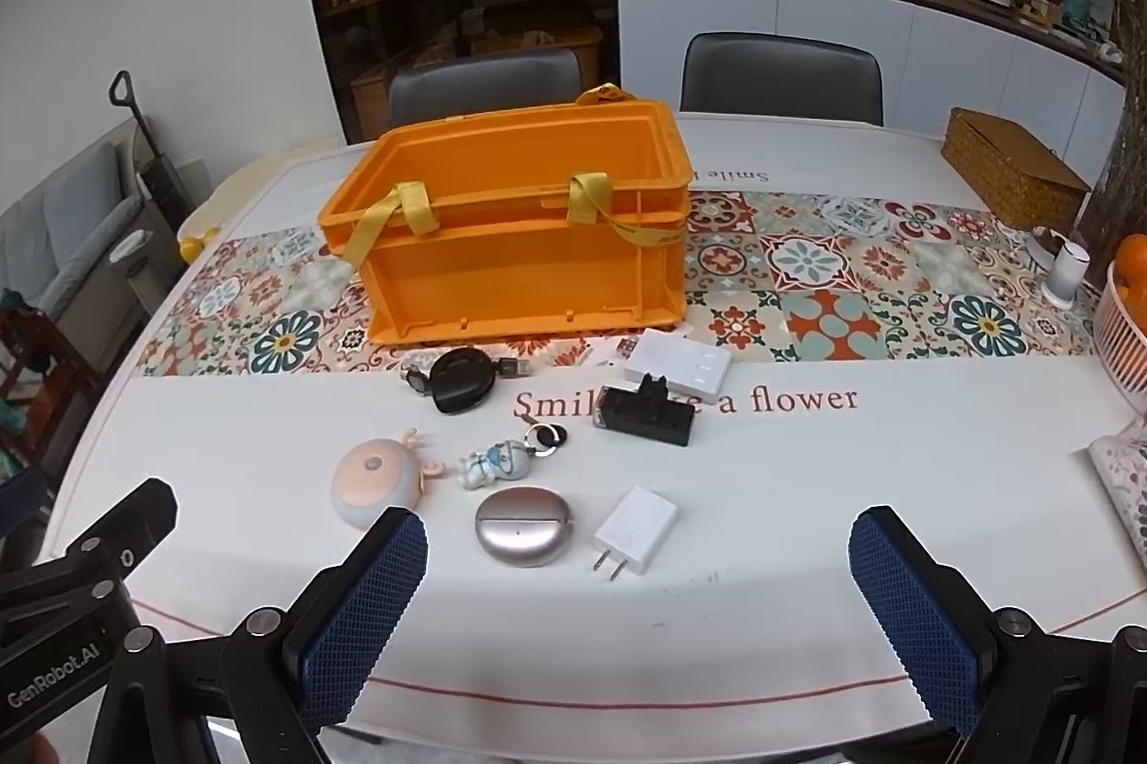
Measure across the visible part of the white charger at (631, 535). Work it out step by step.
Real size ~ 3.7 cm
Opposite edges: (605, 519), (657, 552)
Size in pixels = sqrt((657 - 605)**2 + (552 - 519)**2) = 62 px
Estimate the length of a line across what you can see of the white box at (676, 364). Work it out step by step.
Real size ~ 7.6 cm
Opposite edges: (630, 354), (724, 376)
Size in pixels = sqrt((724 - 630)**2 + (376 - 354)**2) = 97 px
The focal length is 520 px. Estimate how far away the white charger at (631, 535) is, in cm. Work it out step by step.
Distance from the camera = focal length * real size / size in pixels = 520 * 3.7 / 62 = 31.0 cm
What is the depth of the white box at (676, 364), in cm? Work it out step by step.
Distance from the camera = focal length * real size / size in pixels = 520 * 7.6 / 97 = 40.7 cm
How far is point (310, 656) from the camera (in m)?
0.06
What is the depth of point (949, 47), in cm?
106.1
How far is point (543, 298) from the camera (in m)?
0.43
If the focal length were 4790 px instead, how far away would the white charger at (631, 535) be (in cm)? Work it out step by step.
Distance from the camera = focal length * real size / size in pixels = 4790 * 3.7 / 62 = 285.9 cm
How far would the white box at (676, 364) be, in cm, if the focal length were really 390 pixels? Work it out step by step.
Distance from the camera = focal length * real size / size in pixels = 390 * 7.6 / 97 = 30.6 cm
